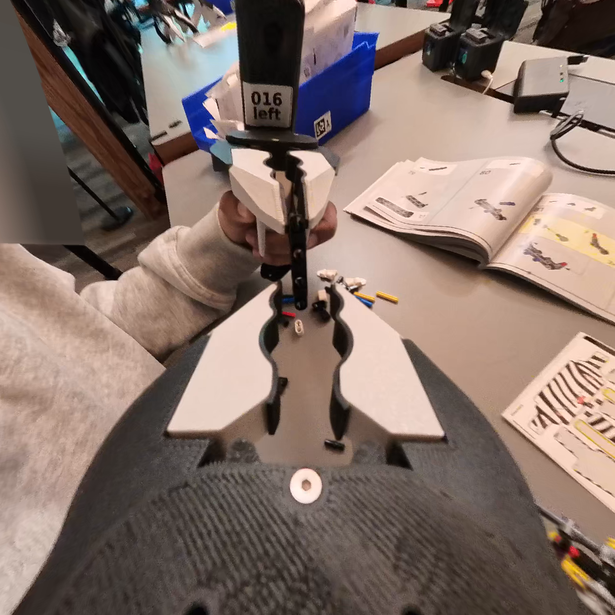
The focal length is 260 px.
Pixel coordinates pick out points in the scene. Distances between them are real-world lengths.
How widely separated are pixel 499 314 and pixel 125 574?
289mm

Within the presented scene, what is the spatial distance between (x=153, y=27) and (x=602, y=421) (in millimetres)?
2617

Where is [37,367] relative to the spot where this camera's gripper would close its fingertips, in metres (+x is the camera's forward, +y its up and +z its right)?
(0.013, -0.053, -0.173)

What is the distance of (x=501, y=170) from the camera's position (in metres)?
0.28

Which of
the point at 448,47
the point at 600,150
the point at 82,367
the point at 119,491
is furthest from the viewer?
the point at 448,47

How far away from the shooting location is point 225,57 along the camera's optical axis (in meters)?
0.84

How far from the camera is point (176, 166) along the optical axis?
0.55m

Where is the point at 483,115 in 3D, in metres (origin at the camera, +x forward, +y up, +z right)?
(0.411, 0.307, 0.280)

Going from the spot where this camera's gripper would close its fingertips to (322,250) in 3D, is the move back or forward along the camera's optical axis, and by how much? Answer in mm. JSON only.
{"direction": "forward", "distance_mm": 180}

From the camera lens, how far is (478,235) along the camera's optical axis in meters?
0.25

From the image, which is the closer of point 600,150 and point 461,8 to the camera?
point 600,150

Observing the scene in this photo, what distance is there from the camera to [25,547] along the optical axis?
0.12 m

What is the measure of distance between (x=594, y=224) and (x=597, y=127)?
0.696 ft

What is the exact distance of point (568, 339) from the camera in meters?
0.21

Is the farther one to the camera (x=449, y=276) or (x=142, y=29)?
(x=142, y=29)

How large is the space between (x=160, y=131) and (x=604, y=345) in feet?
2.70

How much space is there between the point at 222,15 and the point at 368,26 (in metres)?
0.94

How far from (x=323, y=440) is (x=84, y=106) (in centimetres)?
189.1

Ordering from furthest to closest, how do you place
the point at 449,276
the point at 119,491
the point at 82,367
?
1. the point at 449,276
2. the point at 82,367
3. the point at 119,491

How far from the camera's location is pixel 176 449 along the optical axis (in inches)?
2.34

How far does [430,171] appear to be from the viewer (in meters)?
0.35

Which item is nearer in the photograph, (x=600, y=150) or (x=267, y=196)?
(x=267, y=196)

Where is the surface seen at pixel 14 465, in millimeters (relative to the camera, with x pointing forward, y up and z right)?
(141, -86, -160)

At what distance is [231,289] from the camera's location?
0.29 m

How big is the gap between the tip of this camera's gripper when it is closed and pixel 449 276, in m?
0.19

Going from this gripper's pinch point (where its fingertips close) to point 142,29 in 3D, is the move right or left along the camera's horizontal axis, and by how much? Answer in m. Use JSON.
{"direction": "left", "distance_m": 1.084}

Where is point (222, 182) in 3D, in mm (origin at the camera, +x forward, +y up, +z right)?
(477, 232, -157)
